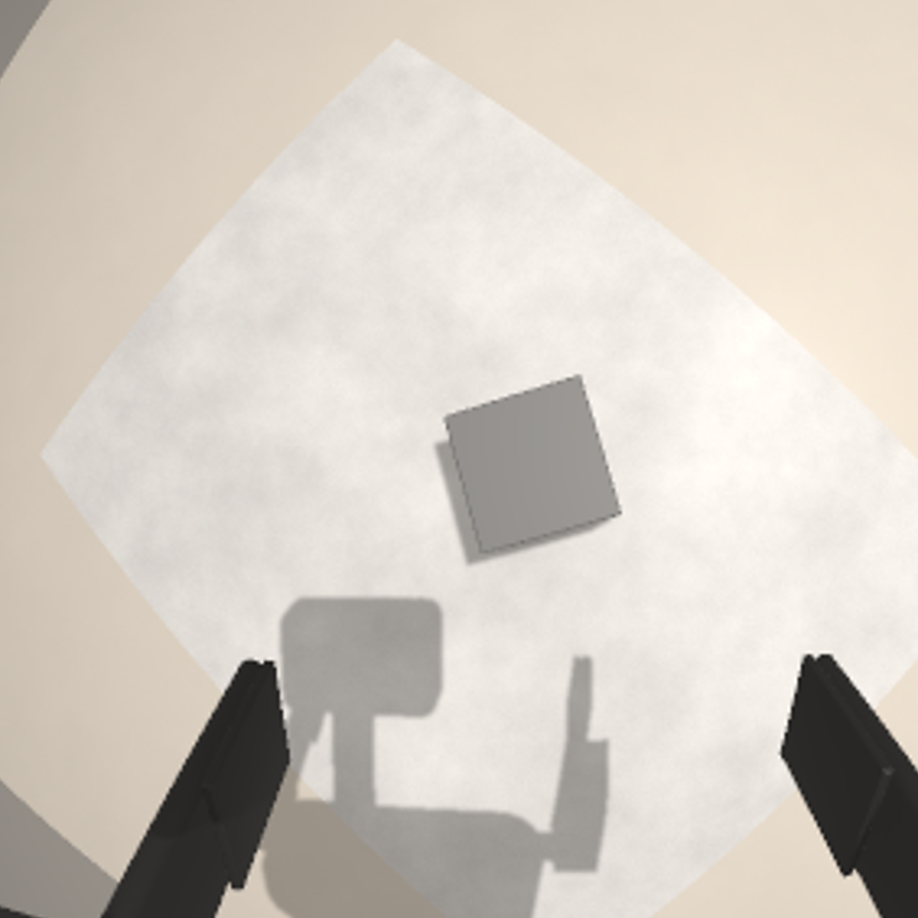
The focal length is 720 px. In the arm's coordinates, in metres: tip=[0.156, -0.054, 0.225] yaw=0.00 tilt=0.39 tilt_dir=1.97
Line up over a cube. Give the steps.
Cube: pixel (532, 463)
Going straight down, the gripper lands at: (582, 595)
Error right in the image ≈ -0.019 m
Error up in the image ≈ 0.060 m
Image right, in the arm's axes = (cos(yaw), sin(yaw)) = (cos(0.00), sin(0.00)) = (1.000, 0.000)
Image up, in the arm's axes = (-sin(yaw), cos(yaw)) = (0.000, 1.000)
Move = error right × image right + error up × image up = -0.019 × (1.000, 0.000) + 0.060 × (0.000, 1.000) = (-0.019, 0.060) m
Target = tip + move = (0.156, -0.054) + (-0.019, 0.060) = (0.137, 0.006) m
Distance to move = √((-0.019)² + 0.060²) = 0.063 m
Lined up before moving (within 0.02 m)? 0.063 ≥ 0.02, so no
